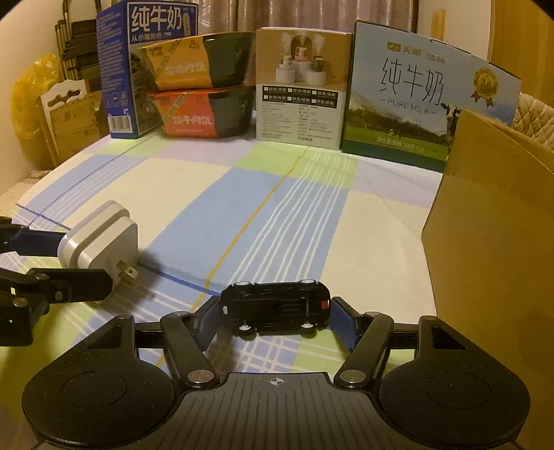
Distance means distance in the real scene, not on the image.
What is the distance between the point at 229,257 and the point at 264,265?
0.03m

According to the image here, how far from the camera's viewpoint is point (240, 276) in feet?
0.62

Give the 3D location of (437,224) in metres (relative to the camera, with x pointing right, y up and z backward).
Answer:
(0.135, 0.013, -0.186)

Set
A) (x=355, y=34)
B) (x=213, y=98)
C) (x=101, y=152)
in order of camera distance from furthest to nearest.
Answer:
(x=101, y=152) > (x=213, y=98) > (x=355, y=34)

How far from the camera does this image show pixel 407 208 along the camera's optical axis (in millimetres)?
258

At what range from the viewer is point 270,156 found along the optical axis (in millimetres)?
341

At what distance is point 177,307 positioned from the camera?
16.7 centimetres

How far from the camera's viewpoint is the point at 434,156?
1.064 ft

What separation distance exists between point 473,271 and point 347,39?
315 mm

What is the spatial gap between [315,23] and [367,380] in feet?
4.59

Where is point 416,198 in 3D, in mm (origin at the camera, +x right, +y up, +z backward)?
(168, 49, -275)

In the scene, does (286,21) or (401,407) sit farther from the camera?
(286,21)

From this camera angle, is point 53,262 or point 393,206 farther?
point 393,206

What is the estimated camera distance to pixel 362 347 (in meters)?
0.07

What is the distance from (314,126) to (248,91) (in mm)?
114

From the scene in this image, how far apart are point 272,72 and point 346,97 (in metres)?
0.11

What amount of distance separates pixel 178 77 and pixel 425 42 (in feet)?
1.17

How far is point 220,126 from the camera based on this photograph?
373 millimetres

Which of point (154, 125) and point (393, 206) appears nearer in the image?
point (393, 206)

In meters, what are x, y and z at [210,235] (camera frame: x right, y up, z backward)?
(-0.056, 0.004, -0.222)

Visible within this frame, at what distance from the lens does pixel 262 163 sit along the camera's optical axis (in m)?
0.32

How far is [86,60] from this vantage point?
1035 millimetres

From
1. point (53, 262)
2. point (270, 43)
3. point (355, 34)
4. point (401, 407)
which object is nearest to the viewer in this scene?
point (401, 407)
